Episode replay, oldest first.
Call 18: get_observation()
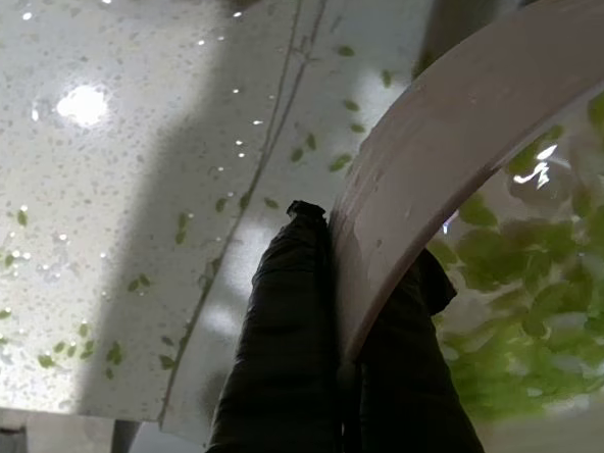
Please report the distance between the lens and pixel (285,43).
34.3 cm
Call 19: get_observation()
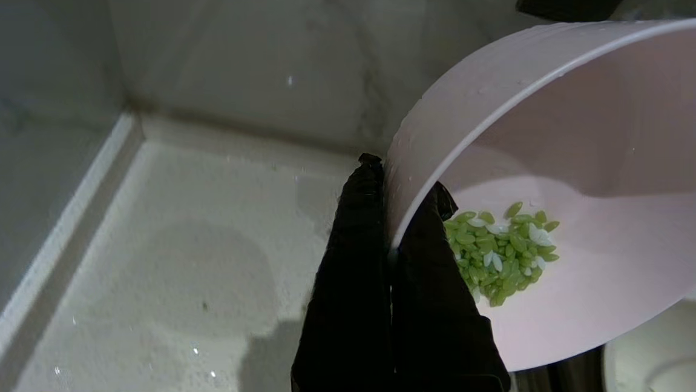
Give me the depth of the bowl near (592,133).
15.8 cm
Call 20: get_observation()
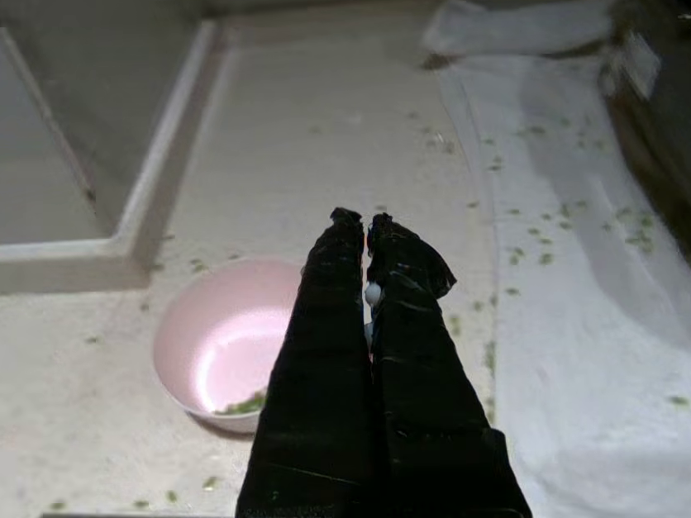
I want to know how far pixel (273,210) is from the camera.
48.2 cm
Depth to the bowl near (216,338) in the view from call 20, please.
38.2 cm
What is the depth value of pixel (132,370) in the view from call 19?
35.9 cm
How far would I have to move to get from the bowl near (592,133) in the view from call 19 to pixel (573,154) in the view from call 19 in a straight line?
1.1 cm
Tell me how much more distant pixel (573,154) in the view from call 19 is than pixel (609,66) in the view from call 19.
2.9 cm
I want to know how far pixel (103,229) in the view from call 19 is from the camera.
41.9 cm
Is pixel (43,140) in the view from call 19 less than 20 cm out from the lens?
No
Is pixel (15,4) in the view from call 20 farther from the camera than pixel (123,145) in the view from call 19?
No
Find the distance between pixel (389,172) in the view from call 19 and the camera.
13.1 cm
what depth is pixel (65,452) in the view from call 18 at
146.9 cm
